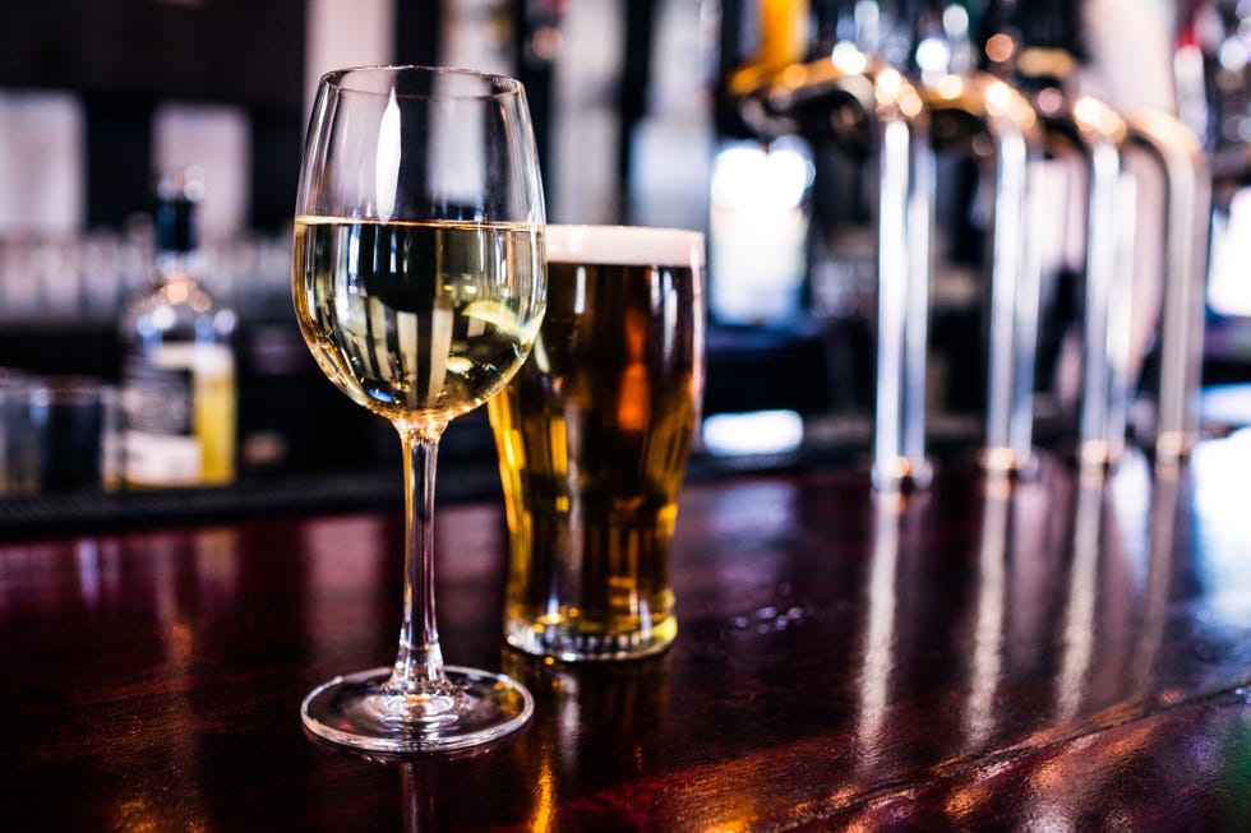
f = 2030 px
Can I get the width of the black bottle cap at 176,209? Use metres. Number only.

0.037

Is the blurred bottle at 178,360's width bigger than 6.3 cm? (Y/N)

Y

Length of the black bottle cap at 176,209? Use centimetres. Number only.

7.2

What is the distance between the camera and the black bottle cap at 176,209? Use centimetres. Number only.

180.1

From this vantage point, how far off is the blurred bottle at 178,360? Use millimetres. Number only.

1761

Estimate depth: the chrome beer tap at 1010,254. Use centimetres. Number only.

183.0

